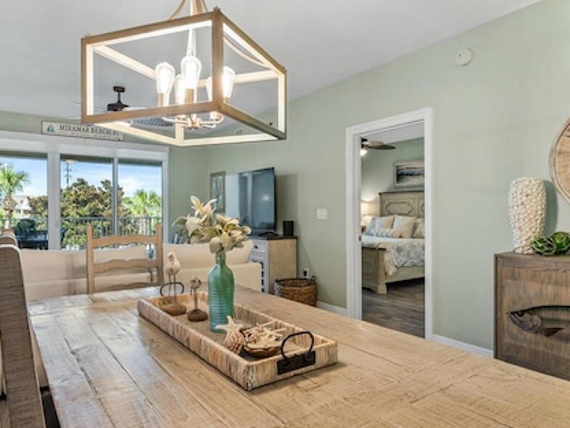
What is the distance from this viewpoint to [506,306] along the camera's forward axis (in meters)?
2.39

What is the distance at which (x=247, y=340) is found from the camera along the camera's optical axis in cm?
120

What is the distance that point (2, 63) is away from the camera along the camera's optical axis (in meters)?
3.75

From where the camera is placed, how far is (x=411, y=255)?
571cm

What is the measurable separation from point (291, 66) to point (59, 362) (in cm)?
323

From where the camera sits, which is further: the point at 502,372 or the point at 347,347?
the point at 347,347

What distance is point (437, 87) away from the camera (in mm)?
3208

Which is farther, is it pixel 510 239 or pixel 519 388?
pixel 510 239

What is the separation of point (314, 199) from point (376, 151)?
11.8ft

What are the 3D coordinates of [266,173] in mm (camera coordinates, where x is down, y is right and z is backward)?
(-535, -236, -5179)

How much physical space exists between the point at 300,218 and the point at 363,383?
3.85m

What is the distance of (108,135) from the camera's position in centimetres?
619

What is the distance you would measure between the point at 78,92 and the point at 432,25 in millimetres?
3989

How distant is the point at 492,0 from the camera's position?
8.39ft

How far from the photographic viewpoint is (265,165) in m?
5.59

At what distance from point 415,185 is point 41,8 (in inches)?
236

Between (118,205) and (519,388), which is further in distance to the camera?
(118,205)

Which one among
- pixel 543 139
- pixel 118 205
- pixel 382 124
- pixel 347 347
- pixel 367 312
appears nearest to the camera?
pixel 347 347

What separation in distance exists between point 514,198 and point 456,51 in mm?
1311

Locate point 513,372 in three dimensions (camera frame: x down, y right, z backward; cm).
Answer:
(45, 65, -111)

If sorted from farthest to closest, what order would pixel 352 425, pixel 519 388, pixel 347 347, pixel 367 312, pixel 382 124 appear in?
pixel 367 312
pixel 382 124
pixel 347 347
pixel 519 388
pixel 352 425

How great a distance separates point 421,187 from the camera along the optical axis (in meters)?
6.94

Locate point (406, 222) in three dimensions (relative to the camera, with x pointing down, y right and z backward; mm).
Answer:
(148, 2047, -6544)
